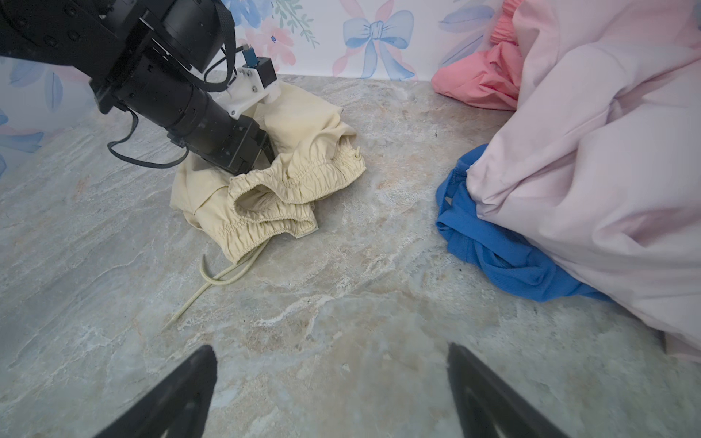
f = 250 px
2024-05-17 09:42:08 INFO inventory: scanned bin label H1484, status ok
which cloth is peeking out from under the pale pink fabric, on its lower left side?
the blue one

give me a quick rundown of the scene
A black robot arm reaches in from the upper left over a cream cloth item with gathered edges and a cord. A heap of pale pink fabric sits on the right, with blue and coral pieces showing around it. Everything is on a grey marbled surface, and two blurry dark gripper fingers show at the bottom.

Quick one: the pale pink garment at 607,151 nearer the lens than the point at 490,129? Answer yes or no.
Yes.

Say how far the blue cloth at 493,246 is from the pale pink garment at 607,151. (in millimetres) Roughly is fine.
About 115 mm.

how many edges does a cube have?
12

Can you tell how far the point at 608,170 is from the camera? (in millimetres) Roughly is fine.
About 187 mm.

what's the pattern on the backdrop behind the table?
pastel bows, flowers and leaves

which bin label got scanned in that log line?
H1484

